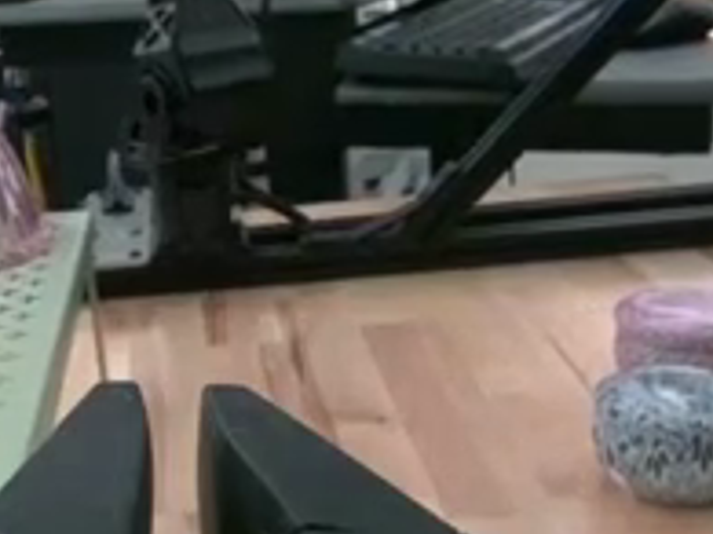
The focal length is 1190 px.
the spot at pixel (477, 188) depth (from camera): 76 cm.
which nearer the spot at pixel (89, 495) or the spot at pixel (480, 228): The spot at pixel (89, 495).
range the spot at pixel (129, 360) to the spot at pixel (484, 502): 22 cm.
